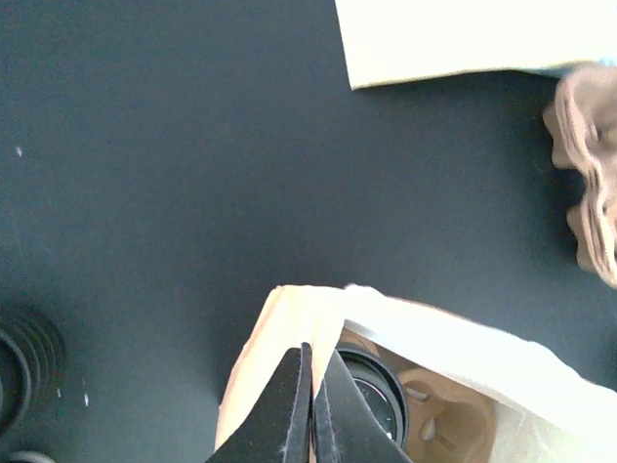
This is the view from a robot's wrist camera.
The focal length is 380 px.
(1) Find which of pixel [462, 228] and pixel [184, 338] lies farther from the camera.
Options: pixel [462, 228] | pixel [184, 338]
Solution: pixel [462, 228]
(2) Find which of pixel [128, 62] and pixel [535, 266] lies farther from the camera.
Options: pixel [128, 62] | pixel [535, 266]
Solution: pixel [535, 266]
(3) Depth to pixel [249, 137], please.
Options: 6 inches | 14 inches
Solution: 14 inches
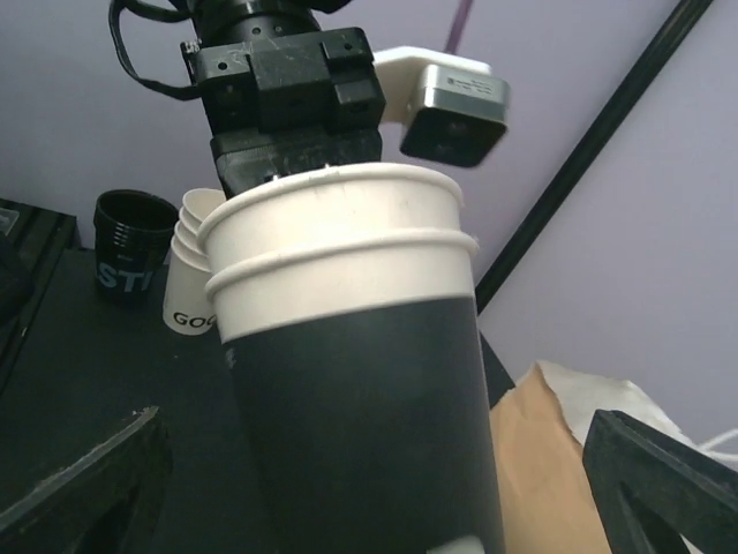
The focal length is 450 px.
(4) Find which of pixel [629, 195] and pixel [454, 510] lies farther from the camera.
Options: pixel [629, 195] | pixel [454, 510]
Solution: pixel [629, 195]
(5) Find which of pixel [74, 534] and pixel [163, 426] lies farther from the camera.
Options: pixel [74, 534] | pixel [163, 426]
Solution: pixel [163, 426]
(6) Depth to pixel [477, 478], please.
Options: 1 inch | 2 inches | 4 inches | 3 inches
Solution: 4 inches
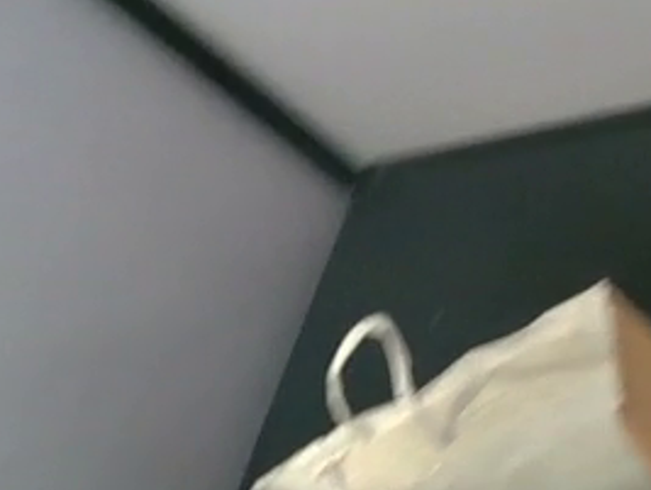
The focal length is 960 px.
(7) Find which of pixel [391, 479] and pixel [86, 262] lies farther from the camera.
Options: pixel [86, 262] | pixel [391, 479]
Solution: pixel [86, 262]
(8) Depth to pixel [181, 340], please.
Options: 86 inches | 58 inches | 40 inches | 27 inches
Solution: 40 inches
